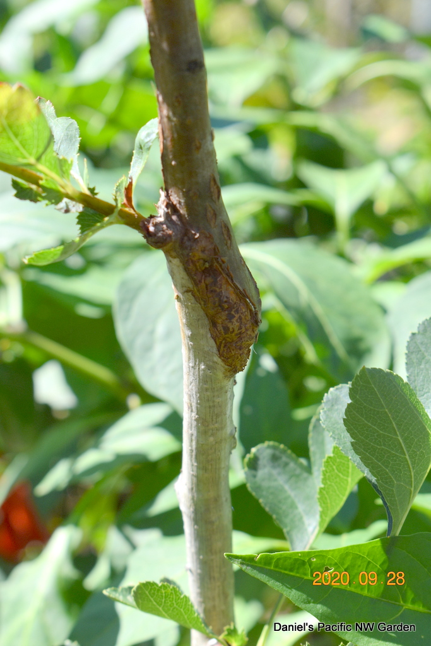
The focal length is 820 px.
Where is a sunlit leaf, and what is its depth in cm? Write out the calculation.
Position in the image: (285, 491)
Opposite edges: (260, 445), (311, 541)
Size in pixels = √((311 - 260)² + (541 - 445)²) = 109 px
Real size ≈ 3.5 cm
Depth = focal length × real size / size in pixels = 820 × 3.5 / 109 = 26.3 cm
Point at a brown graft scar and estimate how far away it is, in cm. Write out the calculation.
Position in the image: (208, 284)
Opposite edges: (160, 198), (249, 353)
Size in pixels = √((249 - 160)² + (353 - 198)²) = 179 px
Real size ≈ 4.4 cm
Depth = focal length × real size / size in pixels = 820 × 4.4 / 179 = 20.2 cm
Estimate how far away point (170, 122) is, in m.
0.191
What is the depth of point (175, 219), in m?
0.198
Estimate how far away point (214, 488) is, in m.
0.236
